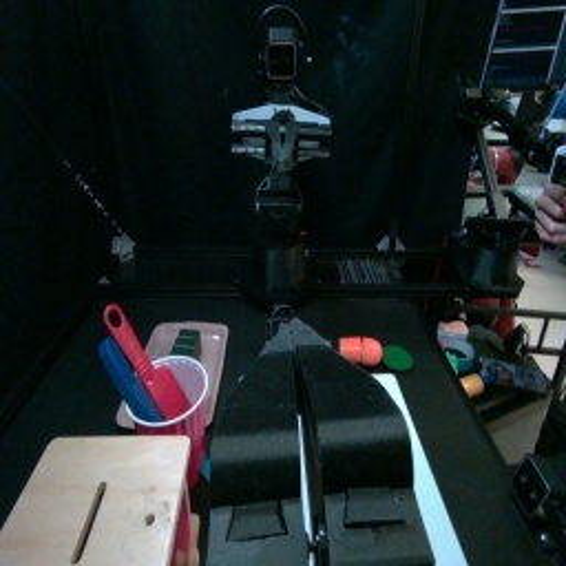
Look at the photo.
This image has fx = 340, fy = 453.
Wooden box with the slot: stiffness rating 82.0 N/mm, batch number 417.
Operator: What's the depth of the spot at pixel x=379, y=370 in this frame?
Robot: It's about 59.1 centimeters away.
Operator: Along the viewing direction, how far away is the orange toy at x=361, y=350?
Robot: Estimated at 58.0 centimeters.
Operator: If I'm looking through this camera, how far away is the spot at pixel x=357, y=100?
Robot: Maybe 79.3 centimeters.
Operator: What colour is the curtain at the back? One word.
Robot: Black
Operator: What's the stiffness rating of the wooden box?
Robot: 82.0 N/mm
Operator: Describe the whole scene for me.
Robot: A black gripper reaches over a dark tabletop, with a robot arm mounted on the far side in front of a dark curtain. A wooden box, a cup of utensils and a tray are on the left, and a few colourful items lie to the right of the gripper. Beyond the table on the right are more items, part of a screen and someone's hand.
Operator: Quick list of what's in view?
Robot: A cup holding red and blue utensils, a pink tray with a dark green item, a slotted wooden box, an orange object, a green disc, a white sheet or board, a robot arm and the black gripper.
